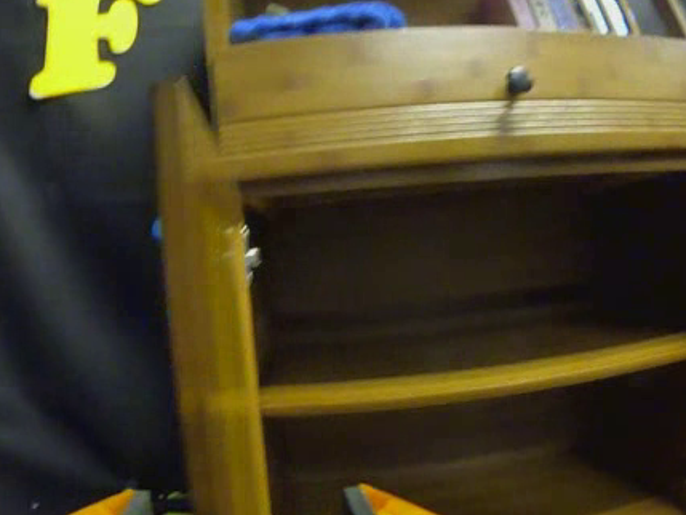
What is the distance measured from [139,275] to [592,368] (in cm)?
73.3

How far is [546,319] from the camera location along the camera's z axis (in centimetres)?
79.6

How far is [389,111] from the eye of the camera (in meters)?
0.455

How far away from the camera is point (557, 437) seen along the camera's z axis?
2.694 ft

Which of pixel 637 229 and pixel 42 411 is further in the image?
pixel 42 411

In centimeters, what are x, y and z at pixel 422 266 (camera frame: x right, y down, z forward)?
(13.4, 1.6, 84.1)

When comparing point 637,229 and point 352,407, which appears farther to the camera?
point 637,229

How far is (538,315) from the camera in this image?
0.822m

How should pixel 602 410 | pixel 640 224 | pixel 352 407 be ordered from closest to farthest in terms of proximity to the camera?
1. pixel 352 407
2. pixel 640 224
3. pixel 602 410

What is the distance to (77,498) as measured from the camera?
32.30 inches

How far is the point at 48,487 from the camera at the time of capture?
0.804m

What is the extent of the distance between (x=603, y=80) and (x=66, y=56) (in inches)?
37.34

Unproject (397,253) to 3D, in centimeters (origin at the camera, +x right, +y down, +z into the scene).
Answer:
(9.1, -0.7, 84.3)

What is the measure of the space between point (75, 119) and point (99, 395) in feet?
1.989

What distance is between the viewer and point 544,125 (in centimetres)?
45.3

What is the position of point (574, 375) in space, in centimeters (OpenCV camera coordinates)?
(23.2, 12.7, 45.5)

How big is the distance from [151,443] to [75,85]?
0.813 m

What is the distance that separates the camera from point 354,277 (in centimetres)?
84.0

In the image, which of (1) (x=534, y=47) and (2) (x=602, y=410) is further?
(2) (x=602, y=410)

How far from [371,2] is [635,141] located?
25.31 inches

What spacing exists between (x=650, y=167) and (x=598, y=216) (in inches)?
14.71

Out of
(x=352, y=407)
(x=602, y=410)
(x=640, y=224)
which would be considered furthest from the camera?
(x=602, y=410)

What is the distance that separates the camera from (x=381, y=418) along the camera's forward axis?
0.826m
